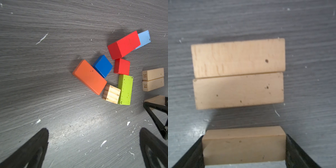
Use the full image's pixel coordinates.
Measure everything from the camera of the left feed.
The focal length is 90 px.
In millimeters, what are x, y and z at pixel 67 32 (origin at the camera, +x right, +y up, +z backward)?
(-28, 81, -158)

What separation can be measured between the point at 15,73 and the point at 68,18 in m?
0.11

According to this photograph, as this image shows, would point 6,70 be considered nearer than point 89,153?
Yes

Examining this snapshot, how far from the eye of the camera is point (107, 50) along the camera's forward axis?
0.621 feet

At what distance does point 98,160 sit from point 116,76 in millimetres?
166

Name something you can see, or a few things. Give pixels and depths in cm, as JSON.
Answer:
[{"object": "light blue bar", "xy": [144, 38], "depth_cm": 20.7}]

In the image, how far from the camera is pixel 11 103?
5.42 inches

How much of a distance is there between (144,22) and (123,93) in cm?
19.0

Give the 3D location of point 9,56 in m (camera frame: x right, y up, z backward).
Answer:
(-0.099, 0.035, -0.133)

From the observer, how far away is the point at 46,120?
15.5 centimetres

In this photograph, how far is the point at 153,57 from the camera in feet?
0.81

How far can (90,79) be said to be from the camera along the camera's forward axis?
162mm

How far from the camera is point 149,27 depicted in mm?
235

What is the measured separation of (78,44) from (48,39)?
0.160 feet

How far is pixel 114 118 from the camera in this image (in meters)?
0.21

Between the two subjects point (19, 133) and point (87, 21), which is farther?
point (87, 21)

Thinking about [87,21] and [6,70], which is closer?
[6,70]

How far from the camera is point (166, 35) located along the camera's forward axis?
0.875 feet
